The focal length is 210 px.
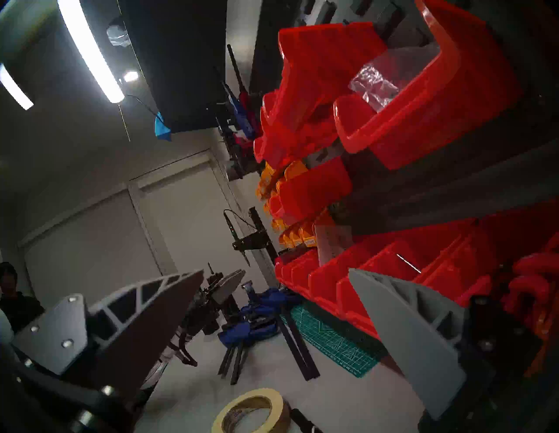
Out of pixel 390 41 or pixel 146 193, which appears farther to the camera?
pixel 146 193

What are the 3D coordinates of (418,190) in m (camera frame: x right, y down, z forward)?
(0.211, -0.036, 0.294)

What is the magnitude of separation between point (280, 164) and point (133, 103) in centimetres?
262.4

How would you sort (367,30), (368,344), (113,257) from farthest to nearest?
(113,257) > (368,344) > (367,30)

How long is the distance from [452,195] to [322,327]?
37.7 centimetres

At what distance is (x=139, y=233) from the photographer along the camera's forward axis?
2261mm

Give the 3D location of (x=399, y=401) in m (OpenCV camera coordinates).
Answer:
(0.144, 0.218, 0.199)

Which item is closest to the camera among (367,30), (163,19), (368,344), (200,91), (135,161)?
(367,30)

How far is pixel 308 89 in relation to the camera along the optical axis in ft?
0.648

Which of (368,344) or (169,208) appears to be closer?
(368,344)

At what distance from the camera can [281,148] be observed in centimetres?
31.7

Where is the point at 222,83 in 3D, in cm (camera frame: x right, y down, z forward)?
(-15.5, -38.0, 58.0)

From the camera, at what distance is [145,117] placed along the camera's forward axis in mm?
2387

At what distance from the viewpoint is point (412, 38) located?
0.643 ft

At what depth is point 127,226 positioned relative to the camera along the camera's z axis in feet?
7.375

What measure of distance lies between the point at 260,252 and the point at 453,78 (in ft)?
8.132

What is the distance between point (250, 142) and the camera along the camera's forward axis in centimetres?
69.8

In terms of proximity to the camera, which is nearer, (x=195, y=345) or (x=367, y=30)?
(x=367, y=30)

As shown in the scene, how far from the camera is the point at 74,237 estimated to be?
2.076 metres

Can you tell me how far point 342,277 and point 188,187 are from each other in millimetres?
2461

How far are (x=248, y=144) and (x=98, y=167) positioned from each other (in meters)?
2.653

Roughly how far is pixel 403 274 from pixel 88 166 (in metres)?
3.265

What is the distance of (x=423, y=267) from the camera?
26.1cm
